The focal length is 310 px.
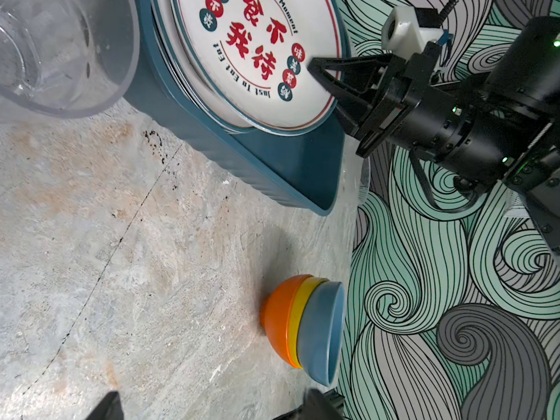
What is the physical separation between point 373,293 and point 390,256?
97 millimetres

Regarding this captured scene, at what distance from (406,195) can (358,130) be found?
0.574 m

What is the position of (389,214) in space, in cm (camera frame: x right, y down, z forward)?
(26.5, 1.3, 87.1)

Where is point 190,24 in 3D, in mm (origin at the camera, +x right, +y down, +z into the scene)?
(-70, -132, 233)

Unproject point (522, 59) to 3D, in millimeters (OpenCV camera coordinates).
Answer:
(195, -116, 317)

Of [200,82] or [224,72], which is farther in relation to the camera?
[224,72]

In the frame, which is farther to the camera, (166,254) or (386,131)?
(386,131)

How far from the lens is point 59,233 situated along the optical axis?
7.15 inches

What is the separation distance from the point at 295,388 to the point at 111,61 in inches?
21.29

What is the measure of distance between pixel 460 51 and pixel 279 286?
0.654m

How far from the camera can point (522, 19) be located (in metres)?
0.692

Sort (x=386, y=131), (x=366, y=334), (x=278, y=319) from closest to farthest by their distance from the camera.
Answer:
(x=386, y=131) < (x=278, y=319) < (x=366, y=334)

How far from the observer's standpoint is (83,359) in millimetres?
196

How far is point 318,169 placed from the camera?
0.473 meters

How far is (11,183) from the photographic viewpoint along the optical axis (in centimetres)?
15.6

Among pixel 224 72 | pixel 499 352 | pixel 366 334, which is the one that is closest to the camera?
pixel 224 72

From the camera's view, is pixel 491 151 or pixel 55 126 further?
pixel 491 151

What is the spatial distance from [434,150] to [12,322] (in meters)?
0.370

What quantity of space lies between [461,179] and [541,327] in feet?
1.719

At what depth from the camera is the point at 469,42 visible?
74.5cm

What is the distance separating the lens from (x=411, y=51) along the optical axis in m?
0.374

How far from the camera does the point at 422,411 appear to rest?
737 mm

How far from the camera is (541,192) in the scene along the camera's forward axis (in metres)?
0.306
